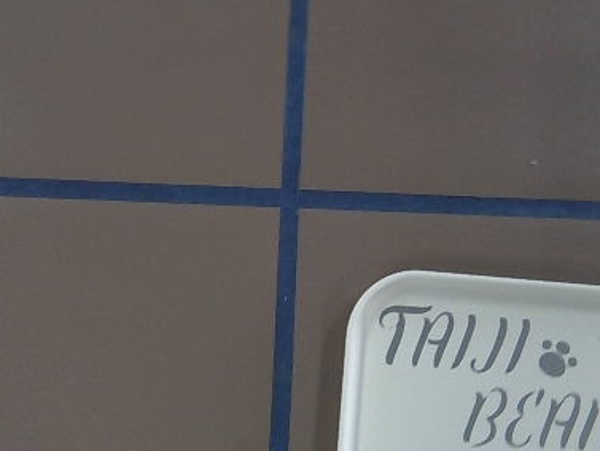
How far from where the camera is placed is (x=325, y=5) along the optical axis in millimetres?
401

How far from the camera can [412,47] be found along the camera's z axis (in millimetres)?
400

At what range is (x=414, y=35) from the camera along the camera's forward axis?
40.1 centimetres

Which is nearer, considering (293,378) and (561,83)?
(293,378)

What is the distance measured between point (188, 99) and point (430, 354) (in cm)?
18.2

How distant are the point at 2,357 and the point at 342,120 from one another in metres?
0.21

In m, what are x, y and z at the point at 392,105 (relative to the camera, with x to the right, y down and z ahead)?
(0.048, -0.062, 0.396)

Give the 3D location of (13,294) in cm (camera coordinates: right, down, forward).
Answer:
(-14.6, 3.5, 37.4)

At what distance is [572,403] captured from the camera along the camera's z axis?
37.7 centimetres

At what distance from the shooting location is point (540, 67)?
0.40m

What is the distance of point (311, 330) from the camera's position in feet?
1.24

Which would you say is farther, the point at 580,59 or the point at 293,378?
the point at 580,59

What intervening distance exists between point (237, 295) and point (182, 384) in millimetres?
54

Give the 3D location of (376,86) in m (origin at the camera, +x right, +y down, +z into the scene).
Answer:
(0.040, -0.073, 0.397)

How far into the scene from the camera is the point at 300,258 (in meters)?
0.38

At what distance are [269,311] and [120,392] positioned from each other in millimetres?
86

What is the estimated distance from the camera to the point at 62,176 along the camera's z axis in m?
0.38

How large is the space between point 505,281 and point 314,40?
160 mm

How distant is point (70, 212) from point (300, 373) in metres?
0.14

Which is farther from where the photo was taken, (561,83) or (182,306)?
(561,83)

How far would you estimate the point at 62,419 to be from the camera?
36.7 centimetres
